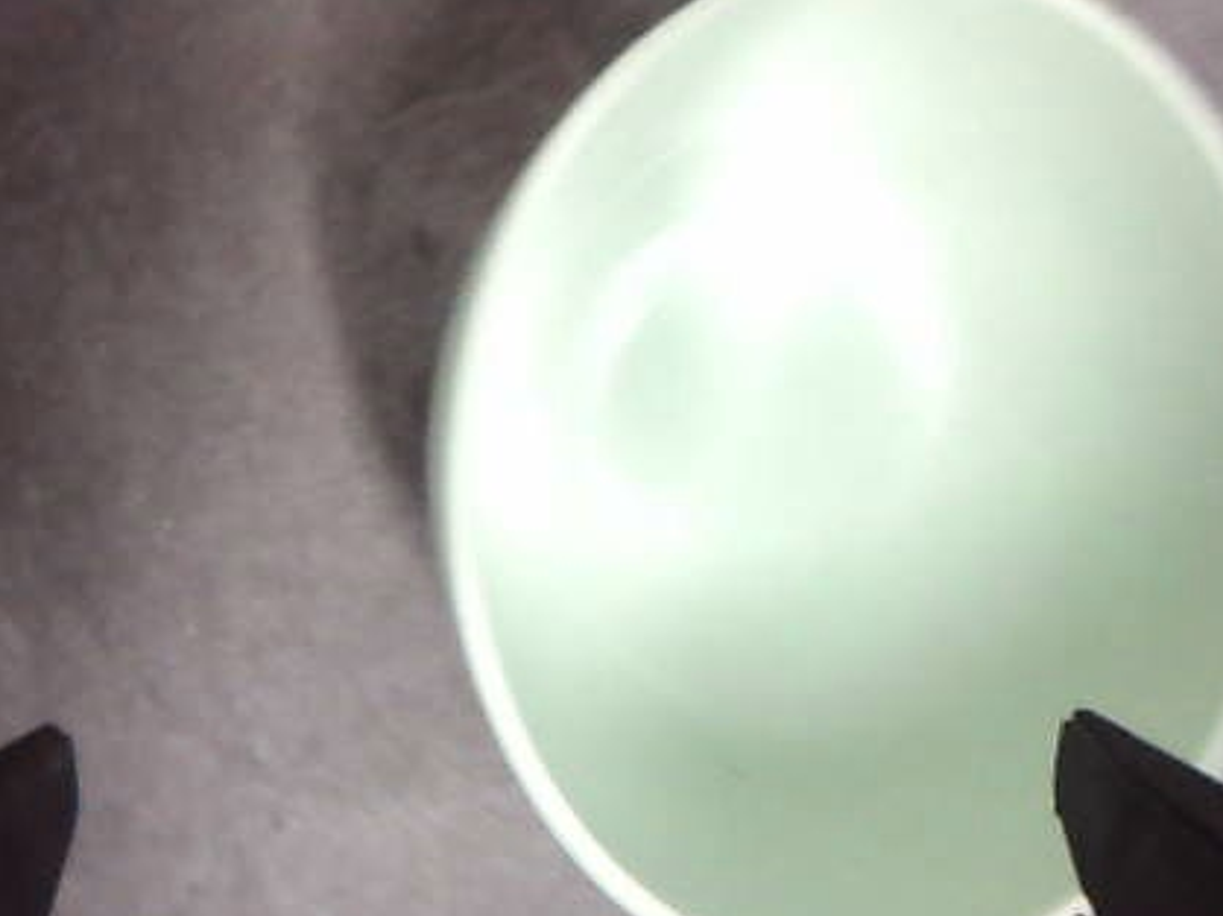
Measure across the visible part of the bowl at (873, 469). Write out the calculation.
Actual span ≈ 13.6 cm
Opposite edges: (541, 818), (1213, 109)
Apparent span = √((1213 - 541)² + (818 - 109)²) = 977 px
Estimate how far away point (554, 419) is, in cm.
20.3
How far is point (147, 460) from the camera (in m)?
0.192
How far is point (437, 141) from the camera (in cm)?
20.5
